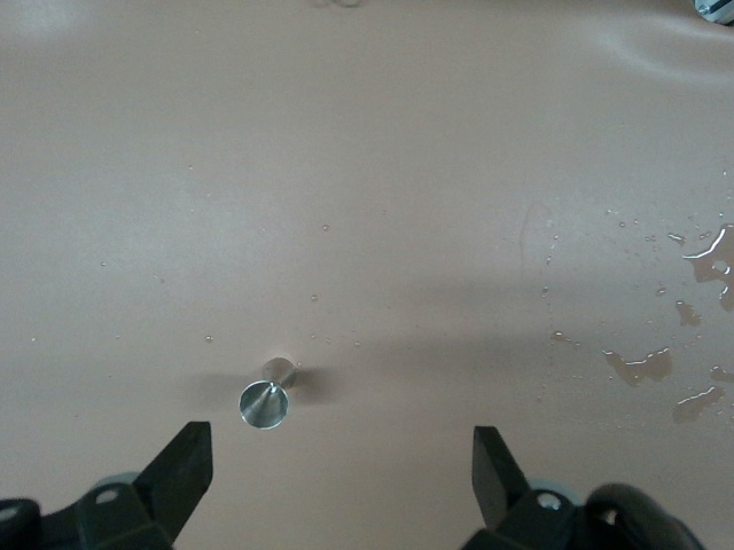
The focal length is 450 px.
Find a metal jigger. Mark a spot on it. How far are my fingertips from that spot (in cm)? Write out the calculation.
Where the fingertips would meet: pixel (342, 448), depth ≈ 16.4 cm
Metal jigger: pixel (264, 401), depth ≈ 43.4 cm
Ahead = object depth - fingertip depth = 43.4 - 16.4 = 27.0 cm
Right of the fingertips ≈ -9.4 cm
Down from the fingertips ≈ 5.7 cm
Distance = √(ahead² + right² + down²) = √(27.0² + (-9.4)² + 5.7²) = 29.2 cm
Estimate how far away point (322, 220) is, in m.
0.540
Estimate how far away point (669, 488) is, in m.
0.587
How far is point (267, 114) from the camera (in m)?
0.530
